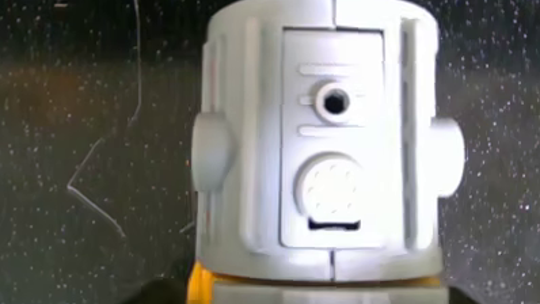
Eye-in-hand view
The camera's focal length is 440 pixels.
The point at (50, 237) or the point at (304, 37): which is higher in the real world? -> The point at (304, 37).
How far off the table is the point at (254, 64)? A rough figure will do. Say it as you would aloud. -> Seven centimetres.
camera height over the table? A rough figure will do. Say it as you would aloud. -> Fourteen centimetres.
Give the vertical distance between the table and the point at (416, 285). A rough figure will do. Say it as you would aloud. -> Seven centimetres.
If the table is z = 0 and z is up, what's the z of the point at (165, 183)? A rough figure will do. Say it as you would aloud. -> Zero centimetres.
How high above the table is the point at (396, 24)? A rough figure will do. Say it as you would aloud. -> Seven centimetres.
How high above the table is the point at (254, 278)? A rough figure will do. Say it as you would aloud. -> Six centimetres.
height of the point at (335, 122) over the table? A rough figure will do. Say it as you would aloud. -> Seven centimetres.
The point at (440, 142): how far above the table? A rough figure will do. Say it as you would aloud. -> Seven centimetres.
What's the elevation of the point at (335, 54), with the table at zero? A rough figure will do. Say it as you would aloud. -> Seven centimetres.
